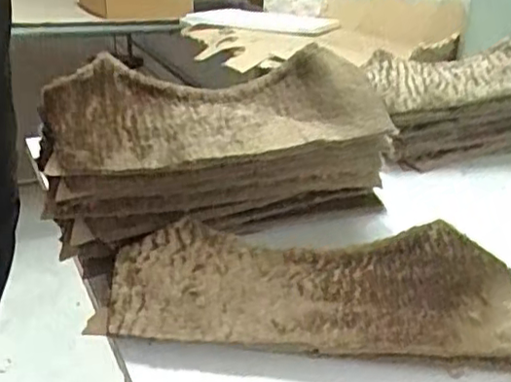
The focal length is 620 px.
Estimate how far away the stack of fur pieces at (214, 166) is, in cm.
63.9
